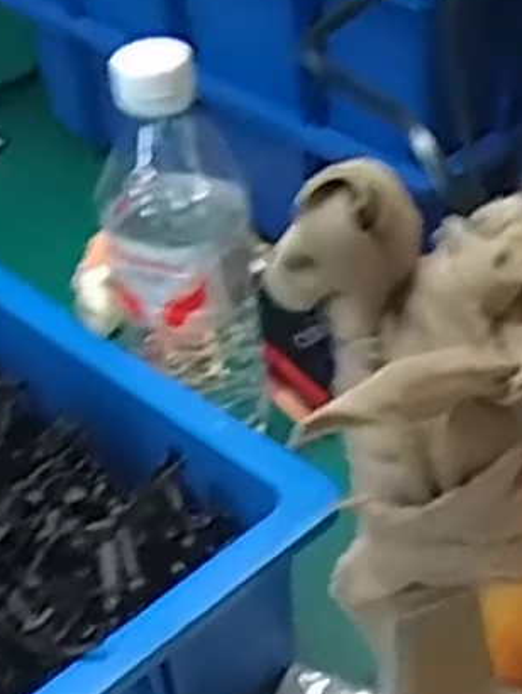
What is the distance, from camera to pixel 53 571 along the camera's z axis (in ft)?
1.369

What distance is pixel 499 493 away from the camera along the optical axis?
257 mm

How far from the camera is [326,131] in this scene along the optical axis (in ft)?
2.166

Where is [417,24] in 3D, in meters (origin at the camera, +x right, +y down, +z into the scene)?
(0.078, -0.156, 0.553)

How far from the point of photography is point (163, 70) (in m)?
0.469

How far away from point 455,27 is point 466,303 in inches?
13.79

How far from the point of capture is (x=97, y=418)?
518mm

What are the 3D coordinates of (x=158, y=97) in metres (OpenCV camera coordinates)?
(-0.042, -0.103, 0.472)

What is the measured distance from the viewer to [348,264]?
0.803ft

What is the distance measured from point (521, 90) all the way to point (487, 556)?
451 mm

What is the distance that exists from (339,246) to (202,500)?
246 millimetres

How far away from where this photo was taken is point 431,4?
1.778 ft

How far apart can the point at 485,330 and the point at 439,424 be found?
24 mm

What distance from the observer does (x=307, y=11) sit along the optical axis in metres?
0.618

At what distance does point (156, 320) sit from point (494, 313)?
29.5 cm

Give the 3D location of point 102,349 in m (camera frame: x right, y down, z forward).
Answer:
(-0.073, 0.002, 0.511)

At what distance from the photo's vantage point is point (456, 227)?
253mm

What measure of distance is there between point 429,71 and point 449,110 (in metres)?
0.023
